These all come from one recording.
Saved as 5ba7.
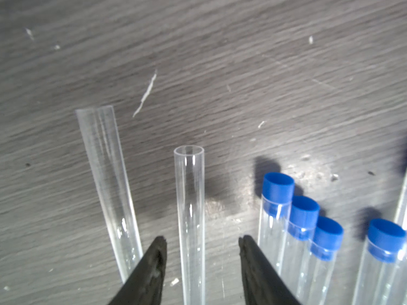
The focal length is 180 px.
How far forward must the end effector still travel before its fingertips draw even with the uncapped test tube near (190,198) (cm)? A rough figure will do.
2 cm
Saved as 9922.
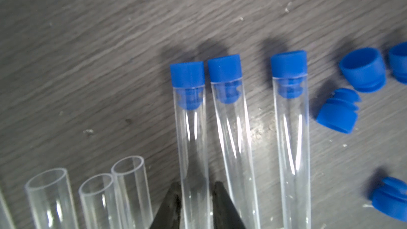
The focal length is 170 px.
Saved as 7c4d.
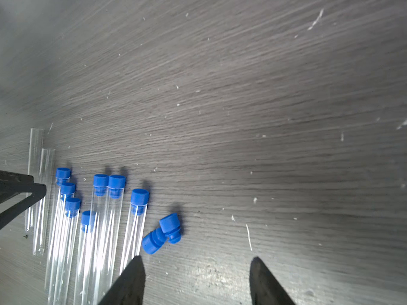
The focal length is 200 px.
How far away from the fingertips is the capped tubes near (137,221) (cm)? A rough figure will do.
13 cm
